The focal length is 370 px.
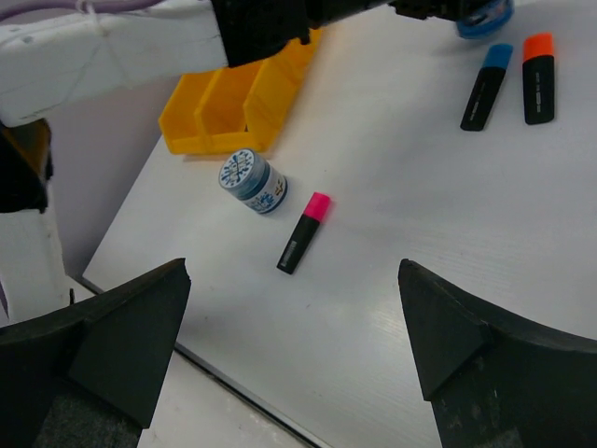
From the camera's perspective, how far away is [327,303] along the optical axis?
393mm

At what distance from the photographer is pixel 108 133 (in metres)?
0.778

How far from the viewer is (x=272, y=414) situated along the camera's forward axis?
37.3 cm

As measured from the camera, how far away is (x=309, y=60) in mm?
619

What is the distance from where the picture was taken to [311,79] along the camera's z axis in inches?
23.27

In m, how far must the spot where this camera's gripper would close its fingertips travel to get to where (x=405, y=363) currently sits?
0.224

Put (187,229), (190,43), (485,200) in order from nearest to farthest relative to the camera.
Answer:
(190,43)
(485,200)
(187,229)

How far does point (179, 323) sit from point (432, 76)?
43.3 cm

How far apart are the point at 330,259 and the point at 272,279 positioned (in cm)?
8.2

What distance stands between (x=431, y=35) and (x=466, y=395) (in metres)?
0.510

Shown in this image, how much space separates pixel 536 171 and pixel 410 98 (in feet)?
0.600

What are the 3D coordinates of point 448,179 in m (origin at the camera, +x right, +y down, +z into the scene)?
(0.147, -0.043, 0.378)

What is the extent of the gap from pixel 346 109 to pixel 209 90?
0.248 m

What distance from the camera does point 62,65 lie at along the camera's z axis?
257mm

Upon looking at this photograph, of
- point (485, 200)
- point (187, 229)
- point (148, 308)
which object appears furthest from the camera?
point (187, 229)

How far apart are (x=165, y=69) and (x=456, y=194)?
28.9 cm

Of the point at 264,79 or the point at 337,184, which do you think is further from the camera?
the point at 264,79

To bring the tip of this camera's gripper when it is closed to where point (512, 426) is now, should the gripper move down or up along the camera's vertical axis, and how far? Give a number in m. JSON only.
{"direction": "down", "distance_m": 0.020}

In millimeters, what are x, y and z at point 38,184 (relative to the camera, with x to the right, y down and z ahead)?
(-219, -30, 296)

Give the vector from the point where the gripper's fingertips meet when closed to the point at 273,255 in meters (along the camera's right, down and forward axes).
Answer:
(-0.036, 0.024, 0.319)

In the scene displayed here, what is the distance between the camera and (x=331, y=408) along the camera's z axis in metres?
0.342

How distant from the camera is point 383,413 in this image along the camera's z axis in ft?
1.032

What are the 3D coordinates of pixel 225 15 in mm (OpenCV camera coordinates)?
(-60, -153, 270)

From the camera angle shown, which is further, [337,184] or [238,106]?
[238,106]

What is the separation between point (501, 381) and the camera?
2.80 inches

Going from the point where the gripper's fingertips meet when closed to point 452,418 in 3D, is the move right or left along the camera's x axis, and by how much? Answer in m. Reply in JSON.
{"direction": "right", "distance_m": 0.044}

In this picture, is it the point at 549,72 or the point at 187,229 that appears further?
the point at 187,229
